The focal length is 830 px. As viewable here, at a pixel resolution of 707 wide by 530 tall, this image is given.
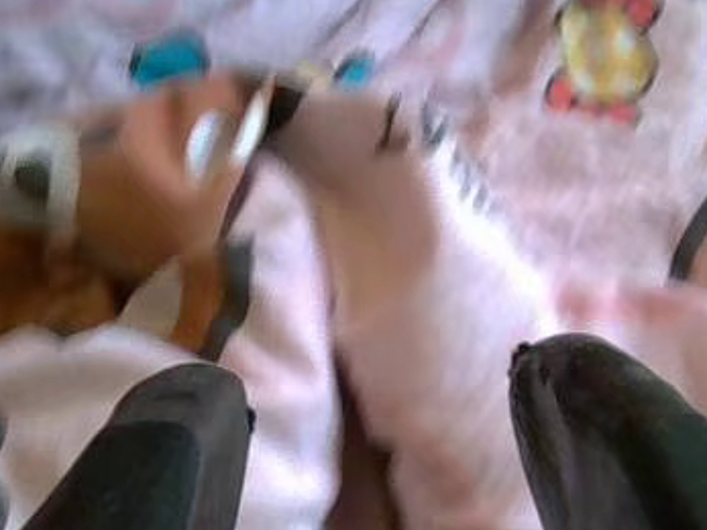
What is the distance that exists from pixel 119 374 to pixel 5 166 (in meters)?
0.096

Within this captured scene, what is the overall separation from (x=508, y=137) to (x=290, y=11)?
5.19 inches

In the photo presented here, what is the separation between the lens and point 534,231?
15.81 inches

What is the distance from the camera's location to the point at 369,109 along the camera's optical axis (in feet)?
0.934

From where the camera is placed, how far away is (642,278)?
0.383m

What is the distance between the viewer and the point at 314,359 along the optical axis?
0.247 m

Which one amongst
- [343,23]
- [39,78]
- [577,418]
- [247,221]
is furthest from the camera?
[343,23]

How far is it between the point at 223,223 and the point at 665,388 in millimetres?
200

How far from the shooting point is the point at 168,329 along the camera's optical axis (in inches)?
9.93

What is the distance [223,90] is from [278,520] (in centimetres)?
15.5

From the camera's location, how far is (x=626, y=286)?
356mm

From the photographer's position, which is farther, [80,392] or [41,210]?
[41,210]

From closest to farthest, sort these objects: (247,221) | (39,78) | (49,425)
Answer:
(49,425) < (247,221) < (39,78)

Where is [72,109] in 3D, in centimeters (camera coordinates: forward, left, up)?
(34.5, 11.6, 6.3)

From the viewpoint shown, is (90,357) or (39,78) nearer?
(90,357)

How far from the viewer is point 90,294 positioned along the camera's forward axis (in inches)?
11.32

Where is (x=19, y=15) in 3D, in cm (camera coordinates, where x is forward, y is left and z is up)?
(36.7, 14.5, 10.7)

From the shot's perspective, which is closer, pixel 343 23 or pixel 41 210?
pixel 41 210

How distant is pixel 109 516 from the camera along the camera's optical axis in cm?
6.3

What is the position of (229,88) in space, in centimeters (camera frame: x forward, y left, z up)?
(30.0, 4.5, 6.2)

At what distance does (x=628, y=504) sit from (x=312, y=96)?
244mm

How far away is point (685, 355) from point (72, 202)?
0.789 ft

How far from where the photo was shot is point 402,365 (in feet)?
0.818
